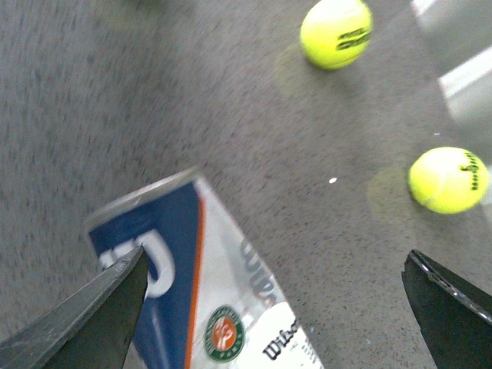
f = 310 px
(1) whats the distance gripper tips -> the ball seen at (x=448, y=178)
(A) 5.5 centimetres
(B) 9.3 centimetres
(C) 15.9 centimetres
(D) 27.0 centimetres
Solution: D
